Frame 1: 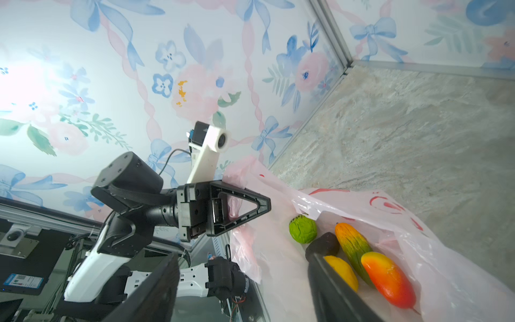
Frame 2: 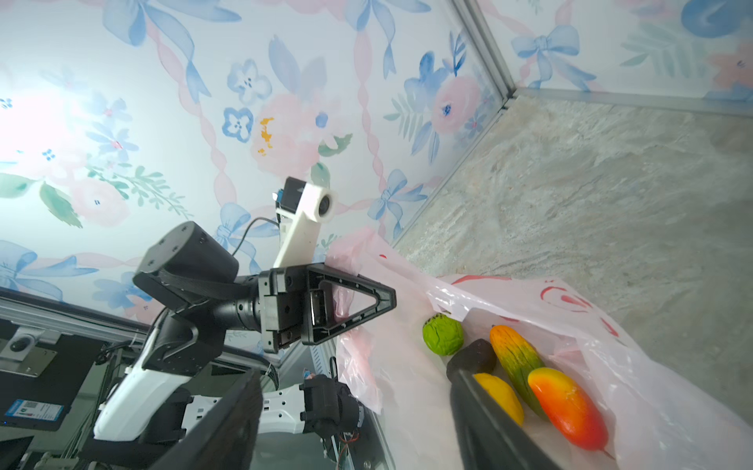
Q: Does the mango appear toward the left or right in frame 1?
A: right
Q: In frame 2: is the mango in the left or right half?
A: right
